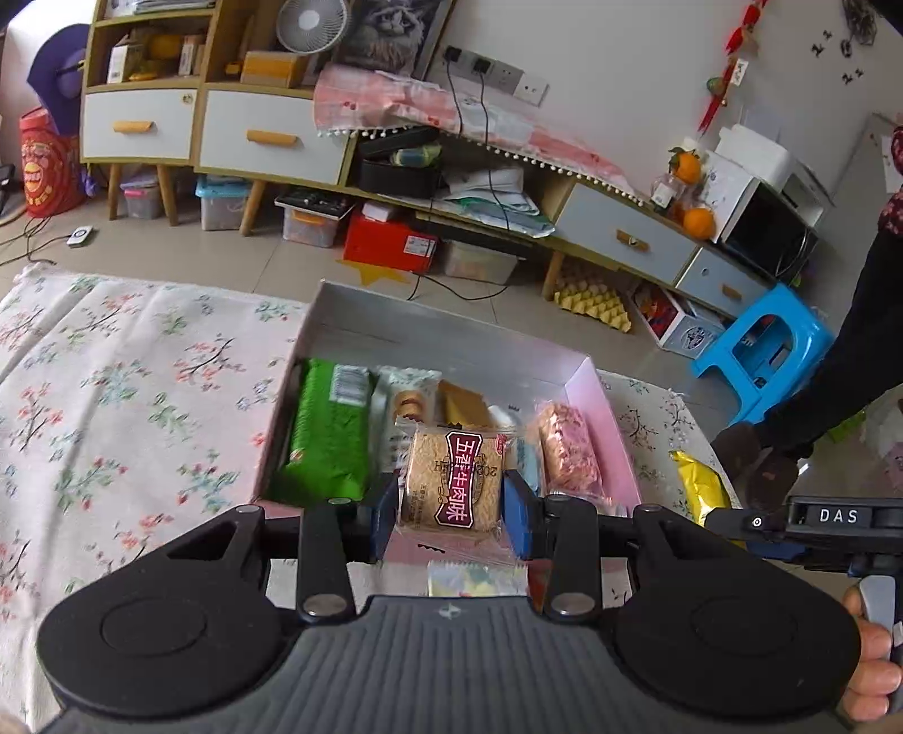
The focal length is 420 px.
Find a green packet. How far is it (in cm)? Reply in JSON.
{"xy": [327, 447], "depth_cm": 21.5}
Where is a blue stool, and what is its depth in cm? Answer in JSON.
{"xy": [794, 324], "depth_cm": 93.9}
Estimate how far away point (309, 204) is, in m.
0.912
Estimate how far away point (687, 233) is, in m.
1.024
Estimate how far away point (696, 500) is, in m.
0.223
